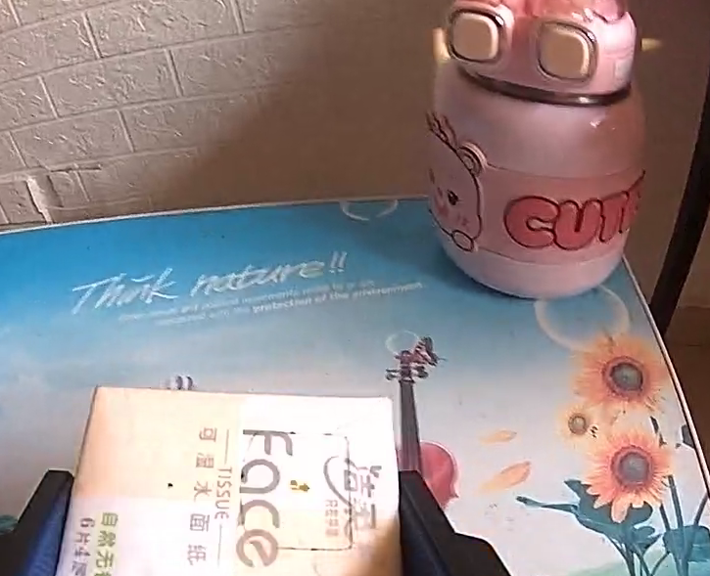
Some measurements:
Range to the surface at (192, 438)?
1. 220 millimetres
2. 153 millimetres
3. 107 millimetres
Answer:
3
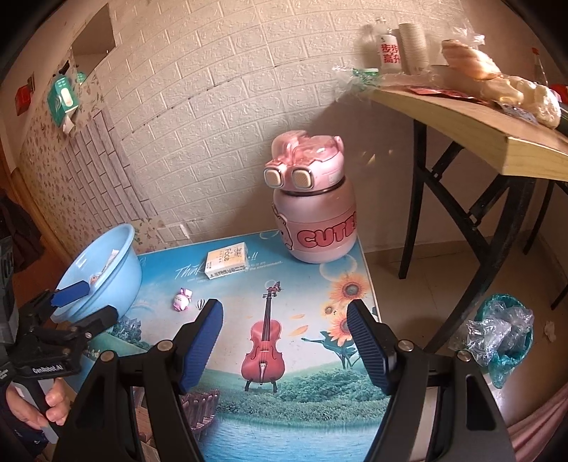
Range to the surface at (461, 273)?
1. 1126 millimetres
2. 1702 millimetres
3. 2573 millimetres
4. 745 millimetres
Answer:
4
